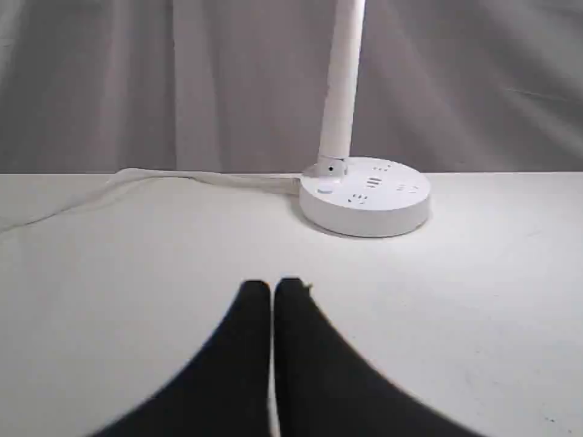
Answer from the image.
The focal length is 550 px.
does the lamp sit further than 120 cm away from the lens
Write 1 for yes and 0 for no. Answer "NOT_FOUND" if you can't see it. 0
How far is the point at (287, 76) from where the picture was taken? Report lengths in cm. 138.2
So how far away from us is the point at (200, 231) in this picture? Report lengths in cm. 57.7
